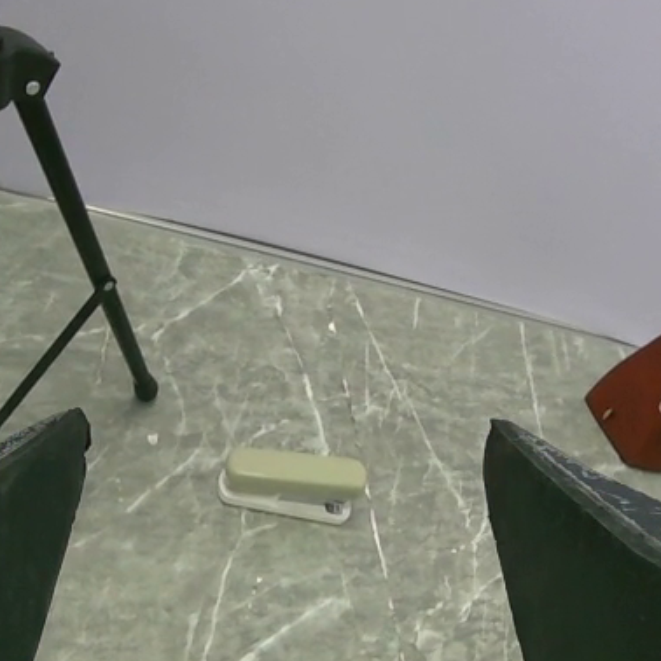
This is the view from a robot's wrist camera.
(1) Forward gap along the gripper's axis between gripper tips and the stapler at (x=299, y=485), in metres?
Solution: 0.159 m
